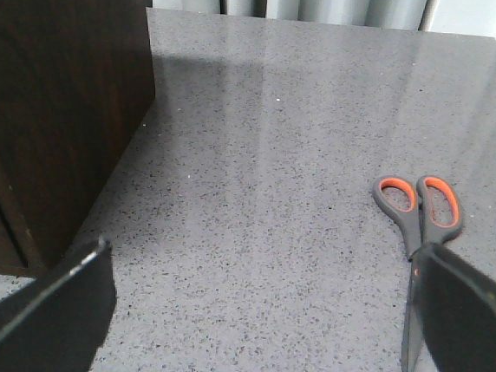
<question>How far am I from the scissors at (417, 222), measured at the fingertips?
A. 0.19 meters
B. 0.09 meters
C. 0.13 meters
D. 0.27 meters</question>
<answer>D</answer>
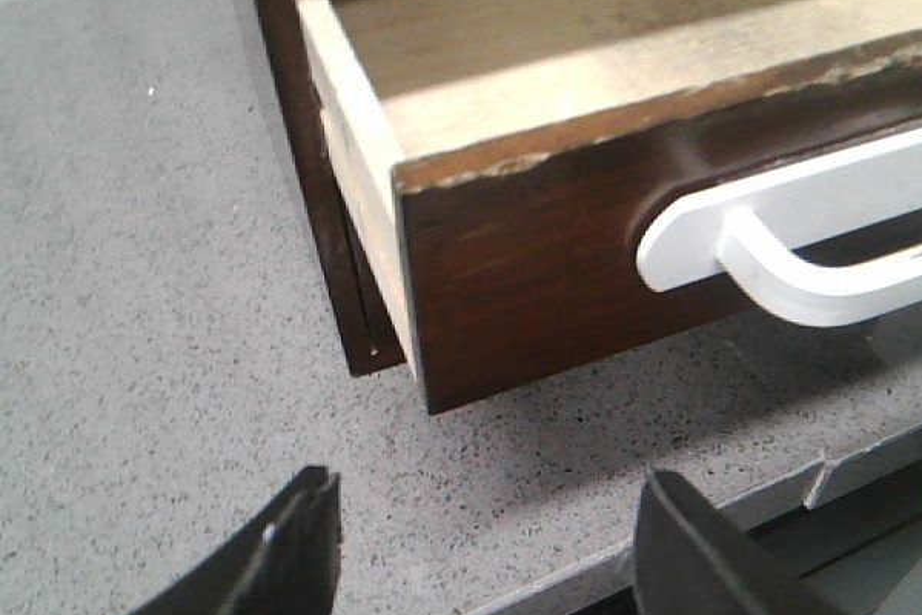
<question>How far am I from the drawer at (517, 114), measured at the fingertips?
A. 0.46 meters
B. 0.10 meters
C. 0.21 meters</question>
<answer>C</answer>
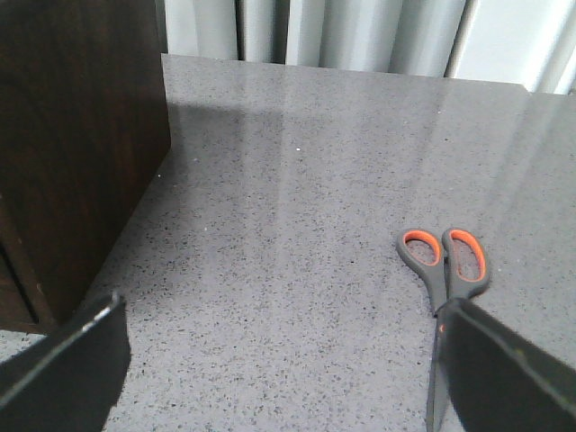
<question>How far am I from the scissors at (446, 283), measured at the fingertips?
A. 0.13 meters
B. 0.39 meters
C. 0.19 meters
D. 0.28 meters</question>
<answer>D</answer>
